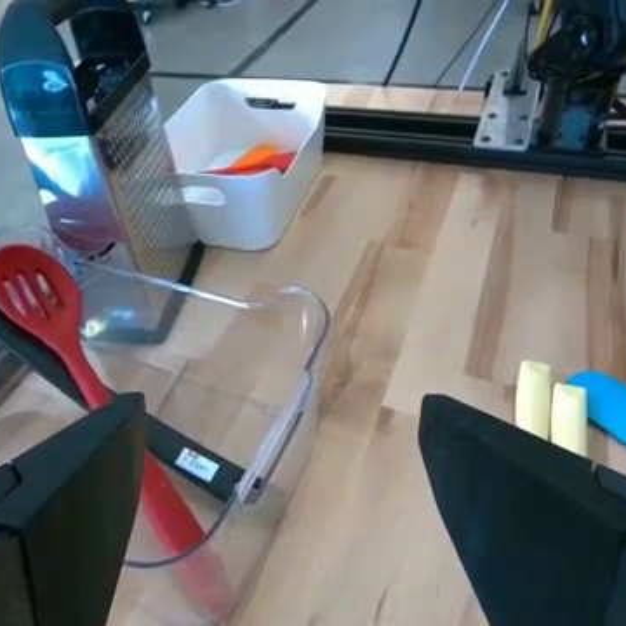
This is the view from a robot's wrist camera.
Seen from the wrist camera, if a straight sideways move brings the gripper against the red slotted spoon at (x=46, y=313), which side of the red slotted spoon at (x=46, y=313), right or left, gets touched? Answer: right
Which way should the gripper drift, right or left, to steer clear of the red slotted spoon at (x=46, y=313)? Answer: right
